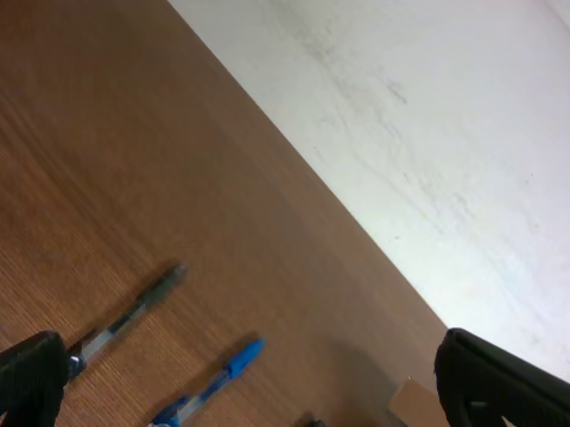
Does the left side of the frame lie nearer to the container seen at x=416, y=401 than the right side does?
no
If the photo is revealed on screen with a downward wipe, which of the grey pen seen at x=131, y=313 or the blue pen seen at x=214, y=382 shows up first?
the grey pen
